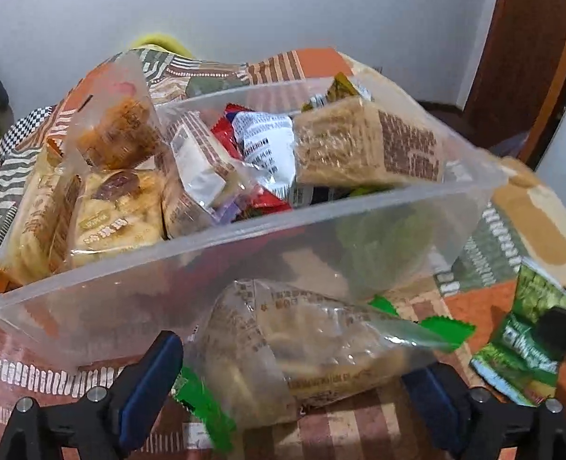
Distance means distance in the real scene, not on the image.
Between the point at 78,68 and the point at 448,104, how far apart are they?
246.5 cm

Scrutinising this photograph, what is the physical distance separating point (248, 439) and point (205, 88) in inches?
19.22

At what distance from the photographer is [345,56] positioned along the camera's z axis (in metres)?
0.57

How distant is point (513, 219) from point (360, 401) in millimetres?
199

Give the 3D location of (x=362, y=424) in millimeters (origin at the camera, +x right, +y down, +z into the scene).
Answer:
(33, 81, 98)

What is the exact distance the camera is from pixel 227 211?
0.12 metres

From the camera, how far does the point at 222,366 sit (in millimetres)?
85

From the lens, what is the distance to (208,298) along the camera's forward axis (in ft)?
0.36

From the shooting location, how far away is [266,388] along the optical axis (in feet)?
0.26

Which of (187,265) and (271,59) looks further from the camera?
(271,59)

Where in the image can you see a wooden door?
[535,45]

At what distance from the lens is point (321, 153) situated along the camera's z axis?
0.13 metres

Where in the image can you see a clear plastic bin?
(111,309)

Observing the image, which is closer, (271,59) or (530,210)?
(530,210)

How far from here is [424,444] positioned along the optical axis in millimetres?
87

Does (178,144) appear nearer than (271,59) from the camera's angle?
Yes

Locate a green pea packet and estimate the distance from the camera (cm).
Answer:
[526,342], 9.5 cm

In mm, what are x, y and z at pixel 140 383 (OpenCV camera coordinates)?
(-44, 45, 71)

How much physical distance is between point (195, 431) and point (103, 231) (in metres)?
0.10

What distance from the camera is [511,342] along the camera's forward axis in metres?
0.10
